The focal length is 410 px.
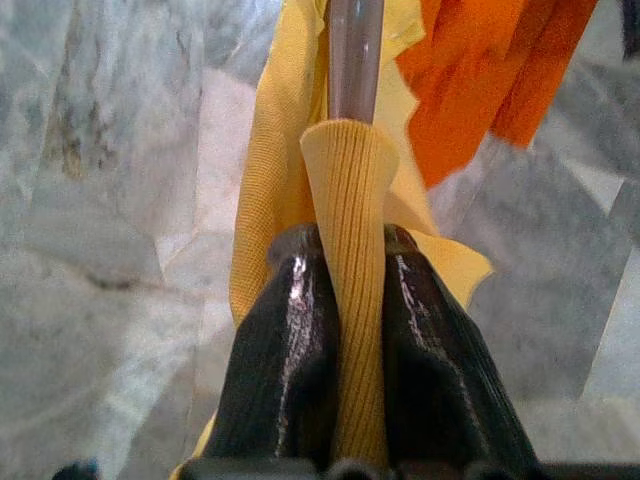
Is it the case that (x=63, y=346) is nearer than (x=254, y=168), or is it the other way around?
(x=254, y=168)

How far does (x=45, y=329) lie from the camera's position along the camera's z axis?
26.21 inches

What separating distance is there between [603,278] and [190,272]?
0.767m

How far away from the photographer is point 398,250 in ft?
0.227

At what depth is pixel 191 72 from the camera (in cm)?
87.1

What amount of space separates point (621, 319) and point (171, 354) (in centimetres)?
80.1

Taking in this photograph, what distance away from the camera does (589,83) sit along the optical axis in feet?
3.052

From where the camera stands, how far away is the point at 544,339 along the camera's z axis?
71.3cm

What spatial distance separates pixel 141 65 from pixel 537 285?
92.8 cm

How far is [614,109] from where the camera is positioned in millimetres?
908

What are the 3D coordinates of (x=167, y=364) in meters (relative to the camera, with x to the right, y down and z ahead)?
(-0.251, 0.211, 0.656)

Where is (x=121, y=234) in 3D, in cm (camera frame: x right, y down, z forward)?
(-36.3, -0.2, 73.1)

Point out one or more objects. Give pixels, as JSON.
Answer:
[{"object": "pale plastic hanger", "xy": [352, 55]}]

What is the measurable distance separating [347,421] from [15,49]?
1143mm

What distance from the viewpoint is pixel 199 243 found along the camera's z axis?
0.731m

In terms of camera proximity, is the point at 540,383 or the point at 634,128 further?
the point at 634,128

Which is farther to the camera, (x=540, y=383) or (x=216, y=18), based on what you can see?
(x=216, y=18)

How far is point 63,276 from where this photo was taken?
2.292 ft
